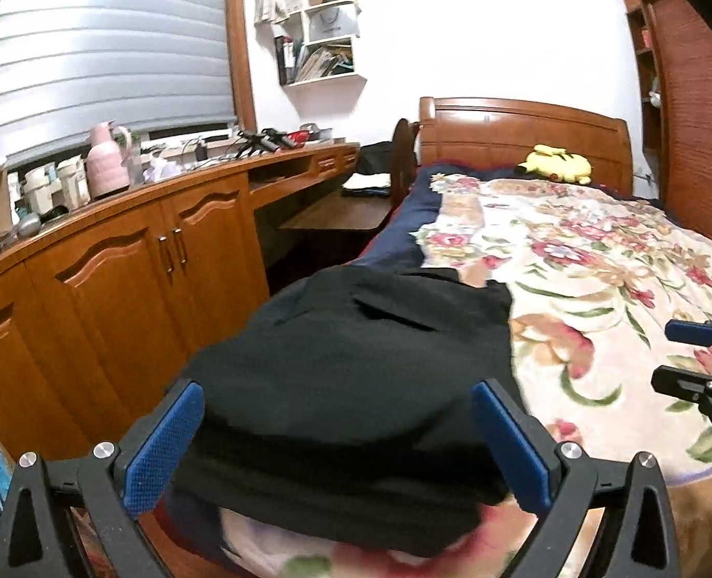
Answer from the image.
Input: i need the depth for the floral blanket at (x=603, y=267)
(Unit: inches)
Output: 22.9 in.
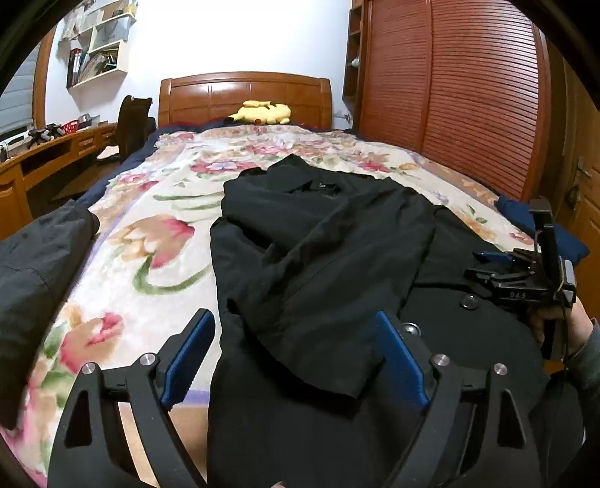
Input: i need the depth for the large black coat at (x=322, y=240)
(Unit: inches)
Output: 9.3 in.
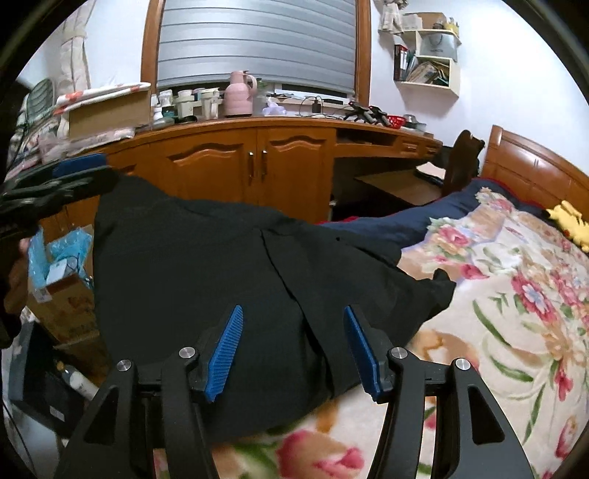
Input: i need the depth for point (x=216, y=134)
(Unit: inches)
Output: 29.4 in.
